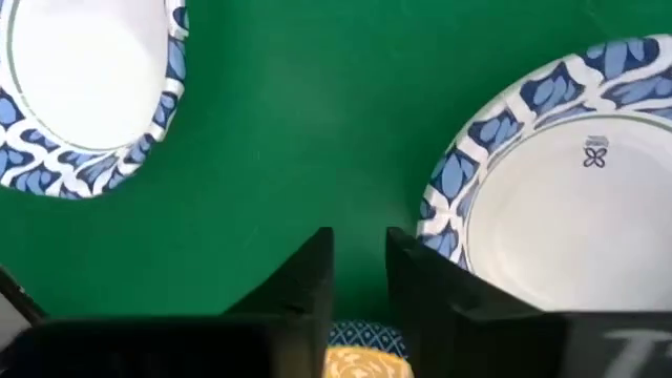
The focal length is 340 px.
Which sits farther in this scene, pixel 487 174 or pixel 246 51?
pixel 246 51

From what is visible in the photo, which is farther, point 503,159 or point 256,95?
point 256,95

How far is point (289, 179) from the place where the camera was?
0.226 m

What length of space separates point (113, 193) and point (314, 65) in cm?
17.9

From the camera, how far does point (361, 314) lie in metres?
0.234

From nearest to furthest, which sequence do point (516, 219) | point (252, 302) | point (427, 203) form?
point (252, 302)
point (427, 203)
point (516, 219)

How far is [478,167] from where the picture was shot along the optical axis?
16.8 cm

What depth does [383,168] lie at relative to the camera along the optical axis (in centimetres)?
21.3

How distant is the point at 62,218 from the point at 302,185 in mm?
202

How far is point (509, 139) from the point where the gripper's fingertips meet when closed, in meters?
0.108

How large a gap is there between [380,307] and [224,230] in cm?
12.1

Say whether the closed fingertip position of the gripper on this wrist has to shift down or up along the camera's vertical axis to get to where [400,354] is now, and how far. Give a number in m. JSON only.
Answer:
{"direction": "down", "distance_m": 0.066}

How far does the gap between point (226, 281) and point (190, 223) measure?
0.164 feet

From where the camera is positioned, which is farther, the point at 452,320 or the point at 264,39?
the point at 264,39

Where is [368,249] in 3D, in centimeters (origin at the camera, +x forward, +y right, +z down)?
(22.5, 2.2, 3.8)

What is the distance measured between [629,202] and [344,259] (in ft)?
0.546

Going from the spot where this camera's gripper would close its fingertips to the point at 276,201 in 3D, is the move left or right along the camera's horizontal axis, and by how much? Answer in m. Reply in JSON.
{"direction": "left", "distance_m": 0.050}

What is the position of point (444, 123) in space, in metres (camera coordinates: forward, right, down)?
(0.201, 0.064, -0.040)

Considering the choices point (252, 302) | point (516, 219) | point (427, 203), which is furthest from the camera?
point (516, 219)

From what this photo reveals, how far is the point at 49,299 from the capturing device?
0.287 meters

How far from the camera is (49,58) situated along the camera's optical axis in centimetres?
23.7

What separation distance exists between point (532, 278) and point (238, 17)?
0.241 m

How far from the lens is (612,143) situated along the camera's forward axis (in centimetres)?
18.1

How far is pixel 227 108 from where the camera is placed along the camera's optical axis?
0.225 m

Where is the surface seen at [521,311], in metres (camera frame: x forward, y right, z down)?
(0.061, 0.033, 0.021)

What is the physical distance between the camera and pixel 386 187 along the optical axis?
0.215m

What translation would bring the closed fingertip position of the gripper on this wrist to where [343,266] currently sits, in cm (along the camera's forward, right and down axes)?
(12.1, -0.5, 3.2)
